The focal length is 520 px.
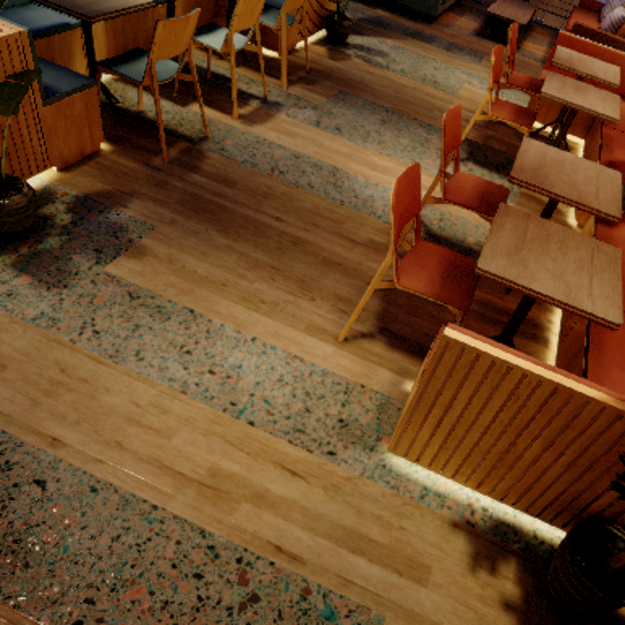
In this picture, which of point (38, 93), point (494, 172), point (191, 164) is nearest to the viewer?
point (38, 93)

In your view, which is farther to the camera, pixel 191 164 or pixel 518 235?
pixel 191 164

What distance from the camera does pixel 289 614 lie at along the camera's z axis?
1.76 meters

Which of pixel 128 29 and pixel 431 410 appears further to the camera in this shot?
pixel 128 29

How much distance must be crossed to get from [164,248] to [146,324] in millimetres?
632

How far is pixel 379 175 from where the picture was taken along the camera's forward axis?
4.26 metres

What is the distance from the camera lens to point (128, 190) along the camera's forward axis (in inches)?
138

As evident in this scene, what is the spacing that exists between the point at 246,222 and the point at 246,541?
83.4 inches

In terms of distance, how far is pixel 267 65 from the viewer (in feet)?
18.1

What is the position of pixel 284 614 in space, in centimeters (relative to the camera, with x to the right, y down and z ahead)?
(-10, 108, 176)

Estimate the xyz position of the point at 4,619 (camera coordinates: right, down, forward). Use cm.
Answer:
(-98, 99, 165)

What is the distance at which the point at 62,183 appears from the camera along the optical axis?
3440 mm

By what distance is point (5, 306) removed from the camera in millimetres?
2623

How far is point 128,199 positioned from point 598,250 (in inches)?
108

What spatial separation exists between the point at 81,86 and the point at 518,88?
384cm

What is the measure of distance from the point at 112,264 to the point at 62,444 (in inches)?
45.3

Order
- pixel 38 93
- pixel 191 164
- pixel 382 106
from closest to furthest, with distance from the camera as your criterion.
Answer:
pixel 38 93 → pixel 191 164 → pixel 382 106

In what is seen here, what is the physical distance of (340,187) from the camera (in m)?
4.02

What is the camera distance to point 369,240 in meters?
3.57

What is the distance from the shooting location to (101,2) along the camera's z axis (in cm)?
360

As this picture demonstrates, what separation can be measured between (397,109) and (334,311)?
3.18 metres

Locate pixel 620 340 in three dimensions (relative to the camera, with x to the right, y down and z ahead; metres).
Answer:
(1.56, 0.15, 2.50)

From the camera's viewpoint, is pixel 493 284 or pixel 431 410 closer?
pixel 431 410
